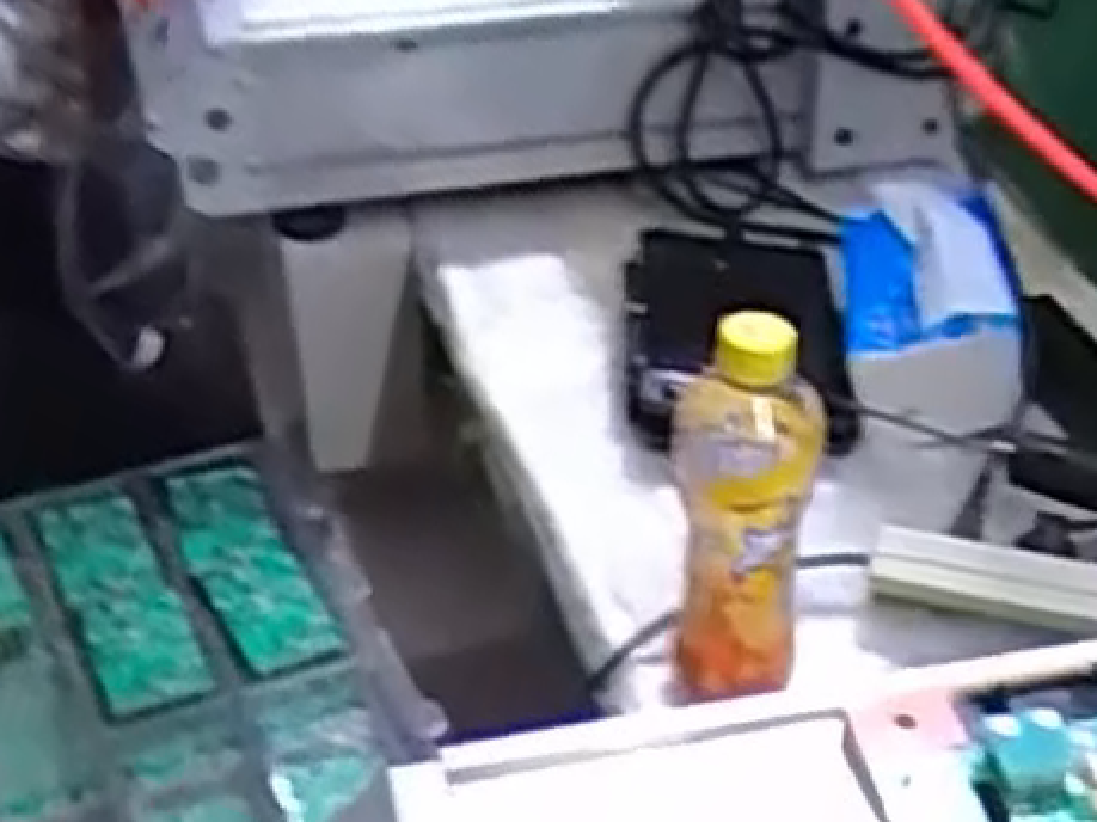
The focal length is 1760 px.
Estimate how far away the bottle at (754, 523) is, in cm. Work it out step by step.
Edge pixels: (749, 308), (749, 694)
Actual size ≈ 18.4 cm
Size in pixels = 694 - 308 = 386 px
Distance from the camera = focal length * actual size / size in pixels = 1760 * 18.4 / 386 = 83.9 cm
